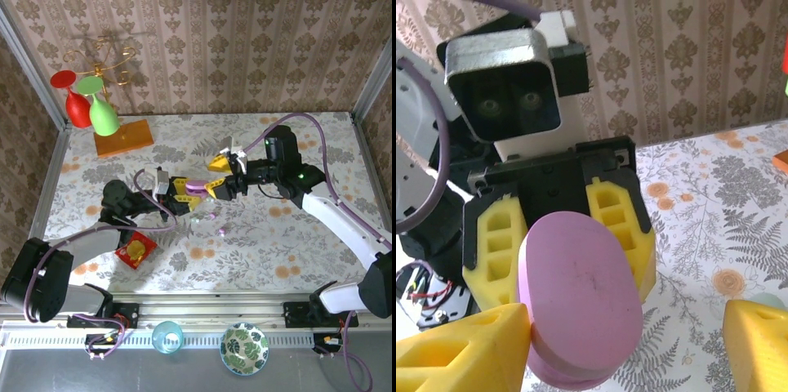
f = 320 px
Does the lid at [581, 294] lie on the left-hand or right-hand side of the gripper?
left
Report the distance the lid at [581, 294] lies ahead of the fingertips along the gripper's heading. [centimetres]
roughly 1.1 centimeters
